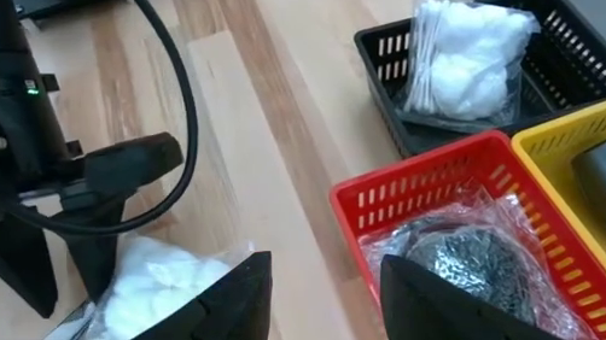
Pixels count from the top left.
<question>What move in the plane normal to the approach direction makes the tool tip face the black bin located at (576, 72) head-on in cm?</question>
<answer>Translate 19.7 centimetres right and 4.3 centimetres up.</answer>
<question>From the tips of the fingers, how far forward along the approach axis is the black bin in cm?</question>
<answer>20.1 centimetres forward.</answer>
